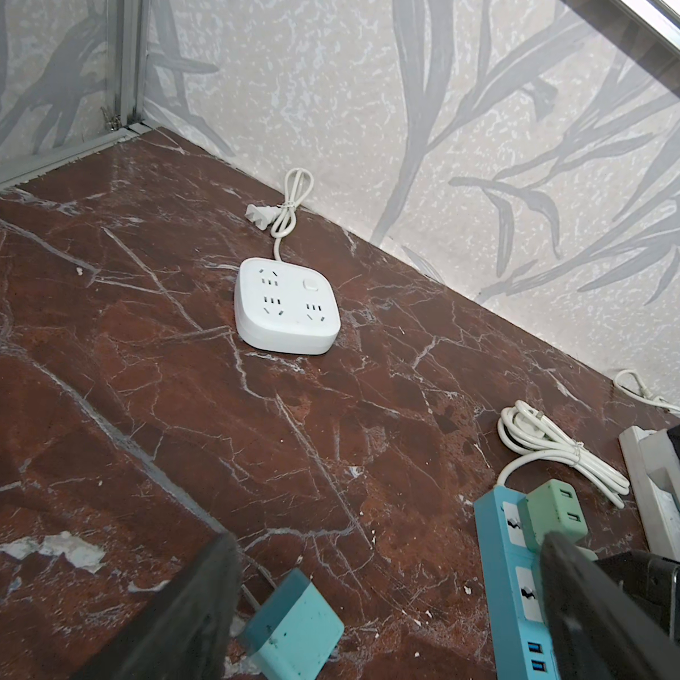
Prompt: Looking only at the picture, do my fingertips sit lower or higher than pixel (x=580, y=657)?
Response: In the picture, the fingertips appear higher than pixel (x=580, y=657).

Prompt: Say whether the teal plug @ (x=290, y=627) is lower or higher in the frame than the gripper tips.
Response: The teal plug @ (x=290, y=627) is lower in the frame.

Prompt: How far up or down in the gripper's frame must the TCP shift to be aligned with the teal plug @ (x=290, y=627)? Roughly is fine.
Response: Shift 14 centimetres down.

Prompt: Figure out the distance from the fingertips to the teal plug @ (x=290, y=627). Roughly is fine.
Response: About 16 centimetres from the teal plug @ (x=290, y=627).

